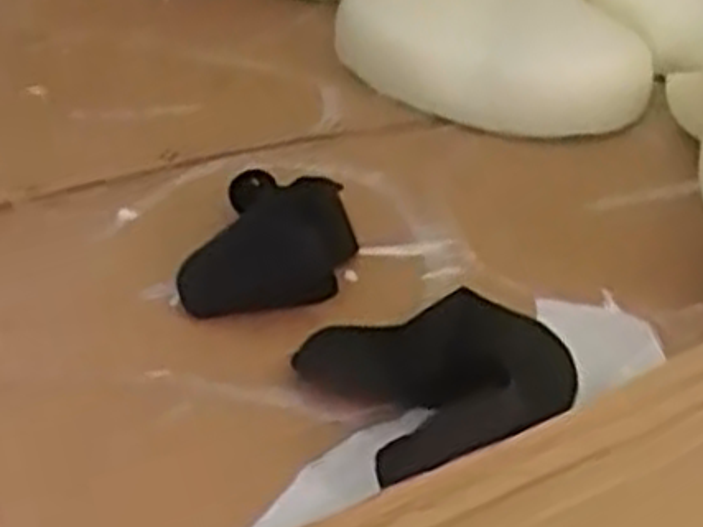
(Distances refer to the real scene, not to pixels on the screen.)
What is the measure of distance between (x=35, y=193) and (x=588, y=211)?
0.400 metres

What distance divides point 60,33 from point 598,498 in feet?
2.040

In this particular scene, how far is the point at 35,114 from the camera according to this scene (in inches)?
35.26

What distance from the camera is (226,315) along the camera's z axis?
75.2 cm

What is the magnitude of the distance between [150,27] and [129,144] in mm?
171

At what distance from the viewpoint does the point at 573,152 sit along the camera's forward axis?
86.2cm

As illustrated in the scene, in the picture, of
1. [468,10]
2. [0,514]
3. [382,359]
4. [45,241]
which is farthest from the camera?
[468,10]

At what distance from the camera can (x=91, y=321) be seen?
0.751m

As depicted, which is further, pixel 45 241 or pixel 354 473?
pixel 45 241

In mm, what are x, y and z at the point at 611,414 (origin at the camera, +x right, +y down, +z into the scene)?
(146, 85, 667)

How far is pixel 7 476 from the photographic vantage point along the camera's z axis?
661 mm

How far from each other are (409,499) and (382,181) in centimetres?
28.7

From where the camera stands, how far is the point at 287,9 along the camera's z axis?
97.2 centimetres

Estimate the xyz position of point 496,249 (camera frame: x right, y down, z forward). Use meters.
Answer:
(0.104, -0.010, 0.840)

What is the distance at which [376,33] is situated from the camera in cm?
94.8

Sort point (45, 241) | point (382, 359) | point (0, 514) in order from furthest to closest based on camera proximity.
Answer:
point (45, 241) → point (382, 359) → point (0, 514)

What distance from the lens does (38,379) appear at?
2.348ft

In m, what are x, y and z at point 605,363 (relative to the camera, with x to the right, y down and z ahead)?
(0.156, 0.061, 0.726)

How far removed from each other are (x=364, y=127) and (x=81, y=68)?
9.82 inches

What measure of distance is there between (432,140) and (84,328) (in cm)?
29.3

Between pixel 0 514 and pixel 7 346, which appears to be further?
pixel 7 346

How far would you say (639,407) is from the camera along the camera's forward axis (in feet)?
2.207

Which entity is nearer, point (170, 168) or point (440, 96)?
point (170, 168)
